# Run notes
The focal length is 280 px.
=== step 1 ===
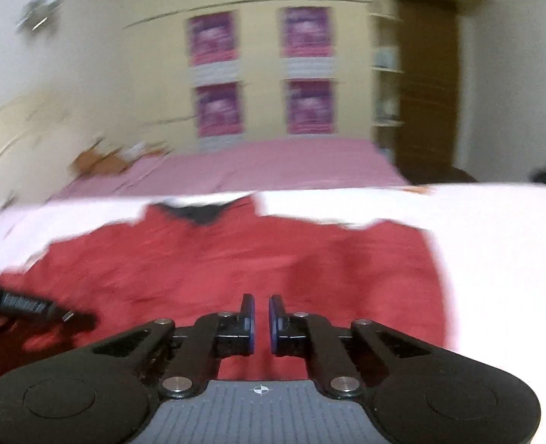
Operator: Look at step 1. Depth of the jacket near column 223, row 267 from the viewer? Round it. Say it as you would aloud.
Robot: Twenty-eight centimetres.
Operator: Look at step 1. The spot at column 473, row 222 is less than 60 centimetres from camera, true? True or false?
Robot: True.
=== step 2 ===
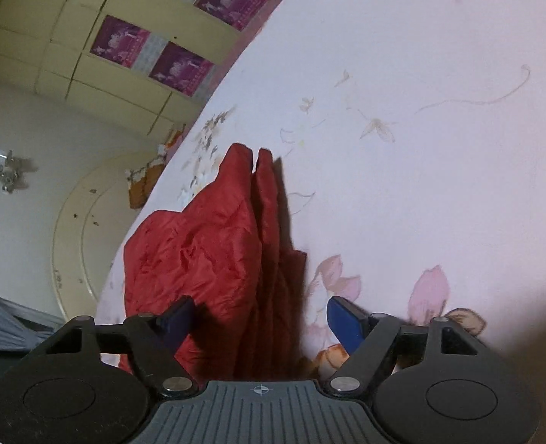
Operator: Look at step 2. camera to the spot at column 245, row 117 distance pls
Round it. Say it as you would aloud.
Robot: Thirty-five centimetres.
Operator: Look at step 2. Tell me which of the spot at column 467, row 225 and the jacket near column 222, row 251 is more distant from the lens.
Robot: The jacket near column 222, row 251.
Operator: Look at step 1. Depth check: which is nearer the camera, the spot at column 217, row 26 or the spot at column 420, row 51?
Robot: The spot at column 217, row 26.
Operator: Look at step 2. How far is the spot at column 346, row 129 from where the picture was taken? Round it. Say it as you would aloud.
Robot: Nineteen centimetres.
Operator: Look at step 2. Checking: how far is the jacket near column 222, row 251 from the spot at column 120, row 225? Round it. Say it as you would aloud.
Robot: One hundred eighty-three centimetres.
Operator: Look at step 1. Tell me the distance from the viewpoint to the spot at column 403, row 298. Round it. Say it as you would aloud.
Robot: Twenty-two centimetres.
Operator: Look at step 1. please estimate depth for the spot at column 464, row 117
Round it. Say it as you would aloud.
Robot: Two hundred thirty-five centimetres.
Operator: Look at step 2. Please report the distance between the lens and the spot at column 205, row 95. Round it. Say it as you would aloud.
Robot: Two hundred twenty-four centimetres.
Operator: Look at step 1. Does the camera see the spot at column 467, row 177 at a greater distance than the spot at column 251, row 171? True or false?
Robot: True.
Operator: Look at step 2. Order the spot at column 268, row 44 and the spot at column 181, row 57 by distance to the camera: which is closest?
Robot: The spot at column 268, row 44.
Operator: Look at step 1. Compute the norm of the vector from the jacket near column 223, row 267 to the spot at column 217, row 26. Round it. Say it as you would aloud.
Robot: Two hundred fifteen centimetres.
